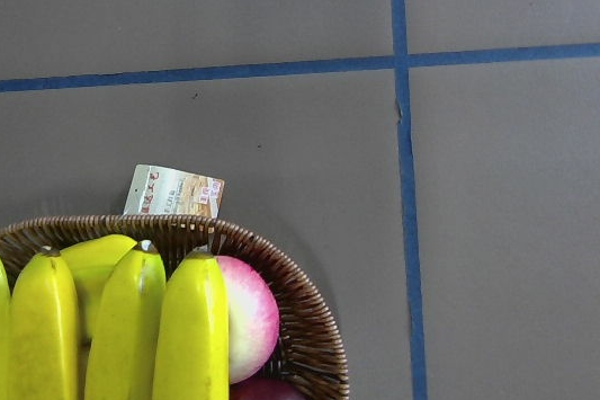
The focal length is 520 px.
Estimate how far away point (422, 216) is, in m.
0.388
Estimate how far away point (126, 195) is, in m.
0.416
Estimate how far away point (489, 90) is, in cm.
38.9
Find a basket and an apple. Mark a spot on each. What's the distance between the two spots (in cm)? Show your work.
Basket: at (309, 358), depth: about 36.7 cm
Apple: at (253, 310), depth: about 32.4 cm
Gap in the image plane: about 6.1 cm
Depth gap = 36.7 - 32.4 = 4.3 cm
Total distance = sqrt(gap in the image plane^2 + depth gap^2) = sqrt(6.1^2 + 4.3^2) = 7.5 cm
